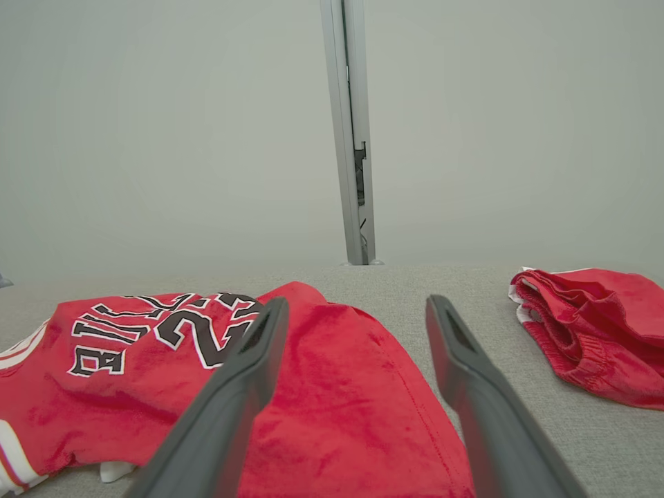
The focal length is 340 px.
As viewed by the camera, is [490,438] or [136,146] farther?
[136,146]

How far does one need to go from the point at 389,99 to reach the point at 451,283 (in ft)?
1.39

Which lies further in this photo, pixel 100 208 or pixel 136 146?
pixel 100 208

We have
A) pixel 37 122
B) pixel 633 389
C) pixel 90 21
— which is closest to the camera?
pixel 633 389

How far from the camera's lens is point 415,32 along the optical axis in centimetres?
61.7

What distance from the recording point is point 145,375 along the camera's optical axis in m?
0.23

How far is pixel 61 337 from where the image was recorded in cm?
27.5

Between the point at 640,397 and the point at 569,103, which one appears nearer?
the point at 640,397

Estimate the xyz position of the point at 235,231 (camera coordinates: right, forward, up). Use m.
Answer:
(-0.223, 0.809, 0.039)

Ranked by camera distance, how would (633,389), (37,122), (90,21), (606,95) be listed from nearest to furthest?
(633,389), (606,95), (90,21), (37,122)

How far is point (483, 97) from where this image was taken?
0.64 metres

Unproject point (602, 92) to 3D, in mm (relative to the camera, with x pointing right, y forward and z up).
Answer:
(486, 597, 284)

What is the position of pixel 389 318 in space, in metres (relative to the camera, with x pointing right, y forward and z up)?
(0.055, 0.329, -0.068)

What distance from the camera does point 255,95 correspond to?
691 millimetres

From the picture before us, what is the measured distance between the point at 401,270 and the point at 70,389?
356 millimetres

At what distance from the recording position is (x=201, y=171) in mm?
766

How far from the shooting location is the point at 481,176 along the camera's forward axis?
689 millimetres

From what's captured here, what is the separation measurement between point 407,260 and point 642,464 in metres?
0.61

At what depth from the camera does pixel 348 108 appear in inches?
26.92

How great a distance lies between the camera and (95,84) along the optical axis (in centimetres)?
72.6

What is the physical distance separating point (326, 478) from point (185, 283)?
1.197 feet

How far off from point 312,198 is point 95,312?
0.52 m

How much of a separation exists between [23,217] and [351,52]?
2.893 feet
